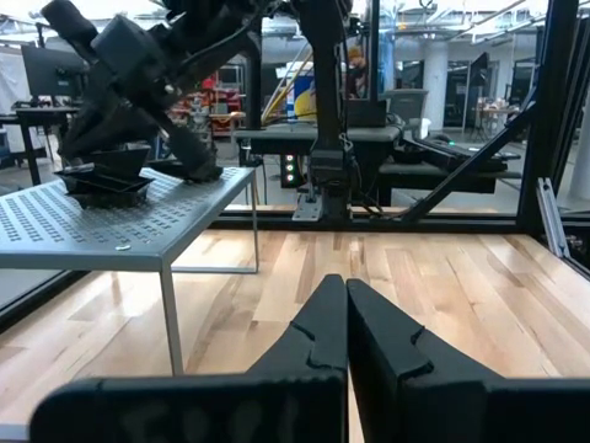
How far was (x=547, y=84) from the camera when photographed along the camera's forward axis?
2.194ft

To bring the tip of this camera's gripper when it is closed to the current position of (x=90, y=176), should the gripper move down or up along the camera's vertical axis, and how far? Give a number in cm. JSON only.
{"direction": "up", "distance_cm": 6.2}

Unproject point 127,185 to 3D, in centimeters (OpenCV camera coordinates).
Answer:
(-16.0, -3.5, 38.8)

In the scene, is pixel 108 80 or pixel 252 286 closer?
pixel 108 80

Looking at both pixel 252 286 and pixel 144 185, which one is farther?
pixel 252 286

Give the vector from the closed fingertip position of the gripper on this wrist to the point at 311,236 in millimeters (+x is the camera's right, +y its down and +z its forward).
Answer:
(18, 10, 665)

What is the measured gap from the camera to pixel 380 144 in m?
1.064

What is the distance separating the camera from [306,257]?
26.81 inches

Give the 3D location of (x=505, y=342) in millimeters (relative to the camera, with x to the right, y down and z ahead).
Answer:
(243, 140, 444)

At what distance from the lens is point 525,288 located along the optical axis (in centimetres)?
56.4

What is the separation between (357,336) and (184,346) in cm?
40.2

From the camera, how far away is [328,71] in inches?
26.27

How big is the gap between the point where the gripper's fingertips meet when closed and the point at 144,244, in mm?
209

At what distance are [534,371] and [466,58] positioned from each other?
4033 mm

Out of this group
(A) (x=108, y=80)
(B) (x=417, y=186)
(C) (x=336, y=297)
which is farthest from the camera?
(B) (x=417, y=186)

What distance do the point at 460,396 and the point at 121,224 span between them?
0.319 m

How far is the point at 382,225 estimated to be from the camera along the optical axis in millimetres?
808

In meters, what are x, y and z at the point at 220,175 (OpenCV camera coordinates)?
(-0.090, -0.056, 0.492)

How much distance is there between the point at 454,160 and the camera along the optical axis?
1.062 m

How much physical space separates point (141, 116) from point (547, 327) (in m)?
0.512

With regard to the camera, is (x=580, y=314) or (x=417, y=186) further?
(x=417, y=186)

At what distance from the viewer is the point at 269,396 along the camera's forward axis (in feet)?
0.118

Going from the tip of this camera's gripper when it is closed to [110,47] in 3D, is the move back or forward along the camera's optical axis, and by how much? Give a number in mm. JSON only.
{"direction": "forward", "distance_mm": 215}

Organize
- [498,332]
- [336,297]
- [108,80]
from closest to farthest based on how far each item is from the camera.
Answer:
1. [336,297]
2. [108,80]
3. [498,332]

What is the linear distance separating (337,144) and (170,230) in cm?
47.1

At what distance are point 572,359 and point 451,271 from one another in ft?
0.747

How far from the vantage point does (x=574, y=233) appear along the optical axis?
0.749 meters
